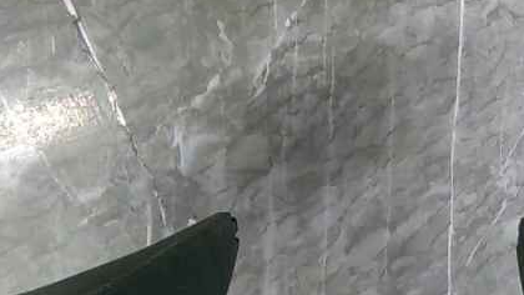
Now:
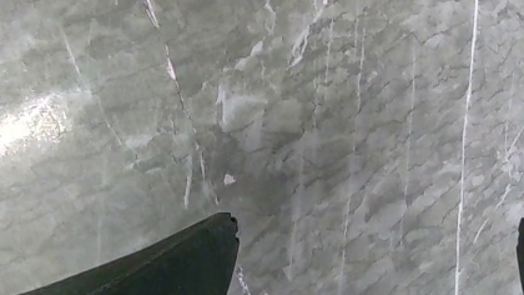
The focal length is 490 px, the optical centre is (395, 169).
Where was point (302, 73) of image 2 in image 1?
[266, 104]
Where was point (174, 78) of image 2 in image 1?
[124, 124]
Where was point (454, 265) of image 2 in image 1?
[446, 290]
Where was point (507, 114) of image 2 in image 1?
[501, 125]
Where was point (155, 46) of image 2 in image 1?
[100, 93]
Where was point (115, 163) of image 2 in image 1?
[68, 219]
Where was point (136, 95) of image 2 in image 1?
[85, 146]
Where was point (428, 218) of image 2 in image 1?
[415, 244]
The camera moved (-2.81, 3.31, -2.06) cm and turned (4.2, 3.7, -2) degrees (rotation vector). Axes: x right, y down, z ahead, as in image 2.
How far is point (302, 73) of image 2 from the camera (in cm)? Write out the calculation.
Match in image 1: (266, 104)
Lens distortion: small
Without the rotation = (266, 104) rotated by (-4.2, -3.7, 2) degrees = (234, 134)
Parallax in x = 234 - 302 = -68 px
Pixels from centre = 234 - 395 = -161 px
Depth = (focal length * move right - pixels from centre * move ahead) / parallax = (490 * (-2.81) - (-161) * (-2.06)) / (-68) = (-1376.9 - 331.66) / (-68) = -1708.56 / (-68) = 25.1 cm
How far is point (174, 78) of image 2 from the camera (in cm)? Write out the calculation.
Match in image 1: (124, 124)
Lens distortion: small
Without the rotation = (124, 124) rotated by (-4.2, -3.7, 2) degrees = (84, 149)
Parallax in x = 84 - 174 = -90 px
Pixels from centre = 84 - 395 = -311 px
Depth = (focal length * move right - pixels from centre * move ahead) / parallax = (490 * (-2.81) - (-311) * (-2.06)) / (-90) = (-1376.9 - 640.66) / (-90) = -2017.56 / (-90) = 22.4 cm
